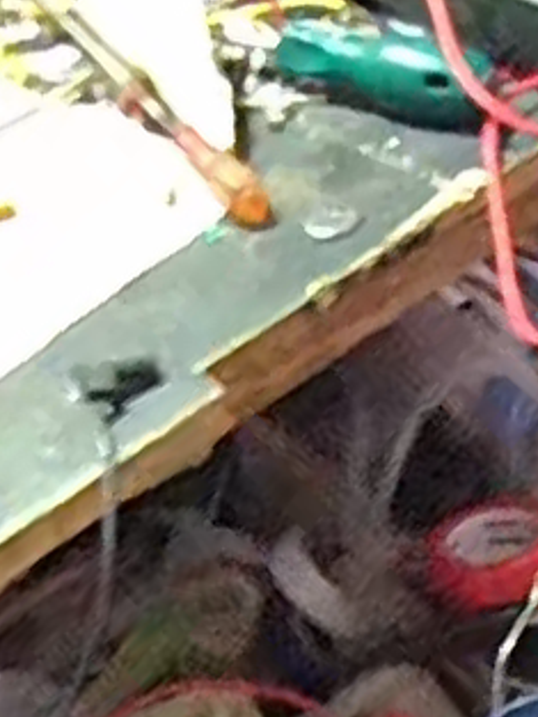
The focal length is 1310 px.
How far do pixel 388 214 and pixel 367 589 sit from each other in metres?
0.164

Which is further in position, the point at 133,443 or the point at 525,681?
the point at 525,681

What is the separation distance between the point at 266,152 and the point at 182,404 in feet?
0.486

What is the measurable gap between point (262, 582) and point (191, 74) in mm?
206

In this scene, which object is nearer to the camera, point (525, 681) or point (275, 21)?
point (525, 681)

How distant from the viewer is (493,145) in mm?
483

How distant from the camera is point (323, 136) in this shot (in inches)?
20.48

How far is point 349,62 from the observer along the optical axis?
517mm

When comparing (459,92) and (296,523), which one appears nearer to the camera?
(459,92)

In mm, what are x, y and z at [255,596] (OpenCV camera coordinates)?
(-5, 98, 536)

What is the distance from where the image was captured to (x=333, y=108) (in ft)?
1.745

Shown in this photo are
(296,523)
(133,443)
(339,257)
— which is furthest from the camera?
(296,523)

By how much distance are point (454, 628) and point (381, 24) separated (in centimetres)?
25.7

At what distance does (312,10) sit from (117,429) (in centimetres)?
24.9

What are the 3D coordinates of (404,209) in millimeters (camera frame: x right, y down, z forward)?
(49, -54, 469)

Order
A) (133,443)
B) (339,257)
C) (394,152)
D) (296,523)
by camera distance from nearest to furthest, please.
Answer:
1. (133,443)
2. (339,257)
3. (394,152)
4. (296,523)

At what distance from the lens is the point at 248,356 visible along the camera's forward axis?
43.1cm

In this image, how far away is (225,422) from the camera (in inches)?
16.36

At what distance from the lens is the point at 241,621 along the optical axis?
20.96 inches

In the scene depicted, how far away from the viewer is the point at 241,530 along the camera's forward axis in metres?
0.544

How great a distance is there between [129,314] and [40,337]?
1.47 inches

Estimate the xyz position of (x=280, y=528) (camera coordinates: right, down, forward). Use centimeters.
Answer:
(0.5, 7.1, 54.7)

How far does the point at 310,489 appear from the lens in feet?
1.814
